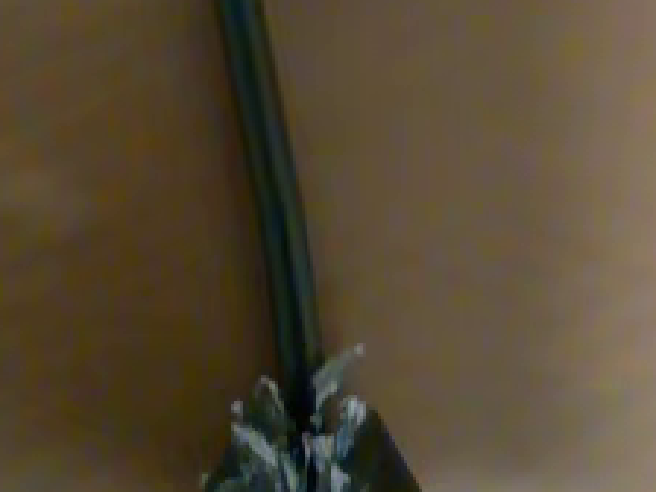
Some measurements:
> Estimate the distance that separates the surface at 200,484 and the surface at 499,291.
roughly 3.8 cm
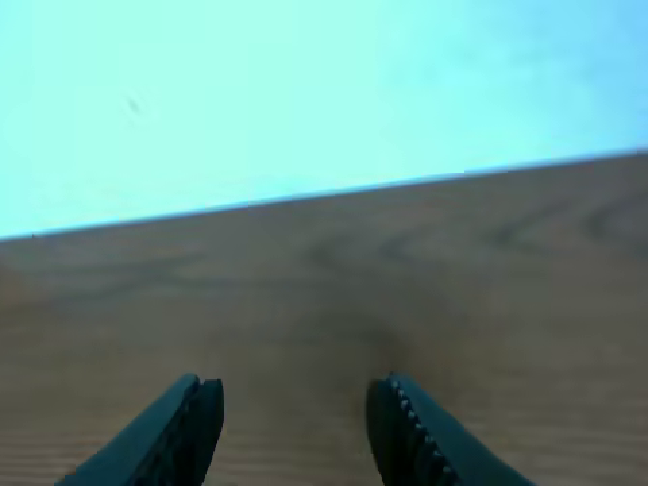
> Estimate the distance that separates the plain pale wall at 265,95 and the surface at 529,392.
roughly 37.2 cm
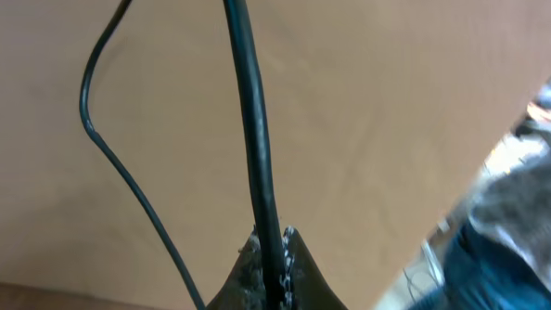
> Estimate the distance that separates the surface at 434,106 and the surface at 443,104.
roughly 0.7 cm
